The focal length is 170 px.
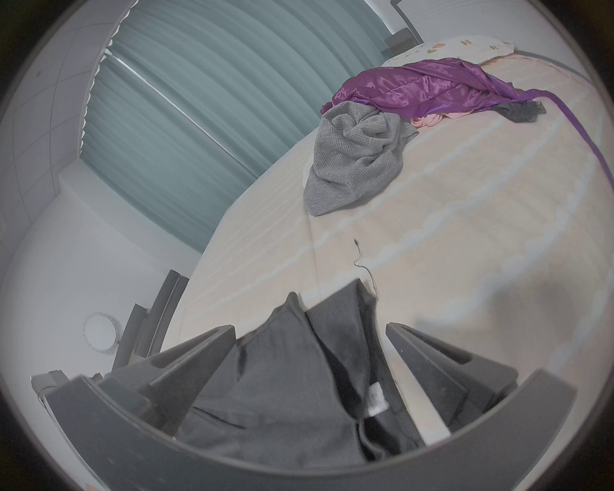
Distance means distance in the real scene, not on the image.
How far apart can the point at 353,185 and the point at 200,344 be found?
0.713 feet

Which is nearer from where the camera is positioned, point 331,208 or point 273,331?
point 273,331

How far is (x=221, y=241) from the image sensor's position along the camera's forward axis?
2.539 feet

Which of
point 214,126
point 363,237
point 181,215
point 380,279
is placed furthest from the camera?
point 181,215

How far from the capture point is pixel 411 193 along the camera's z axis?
0.571 ft

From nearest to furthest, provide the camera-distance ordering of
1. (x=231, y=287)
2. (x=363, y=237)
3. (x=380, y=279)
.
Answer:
(x=380, y=279) < (x=363, y=237) < (x=231, y=287)

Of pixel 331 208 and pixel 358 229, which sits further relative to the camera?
pixel 331 208

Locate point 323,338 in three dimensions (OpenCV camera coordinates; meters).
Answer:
(0.016, 0.089, 0.146)

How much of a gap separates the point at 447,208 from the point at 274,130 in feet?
4.79

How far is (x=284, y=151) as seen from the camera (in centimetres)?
132.2

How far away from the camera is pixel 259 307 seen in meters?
0.25

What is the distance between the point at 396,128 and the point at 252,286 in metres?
0.38

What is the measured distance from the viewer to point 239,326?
10.08 inches

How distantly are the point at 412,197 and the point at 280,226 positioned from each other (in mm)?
269

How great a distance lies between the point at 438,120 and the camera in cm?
20.0

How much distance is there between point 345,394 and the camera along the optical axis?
102 millimetres

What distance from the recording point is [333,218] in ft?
0.81

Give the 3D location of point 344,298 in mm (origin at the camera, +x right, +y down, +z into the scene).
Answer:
(36, 51, 152)

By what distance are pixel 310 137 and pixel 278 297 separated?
0.92 m

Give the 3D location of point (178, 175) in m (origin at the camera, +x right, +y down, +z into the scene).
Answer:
(-1.386, -0.760, 1.438)

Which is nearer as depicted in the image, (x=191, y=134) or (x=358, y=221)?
(x=358, y=221)

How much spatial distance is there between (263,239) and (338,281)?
0.26m

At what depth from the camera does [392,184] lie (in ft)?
0.67
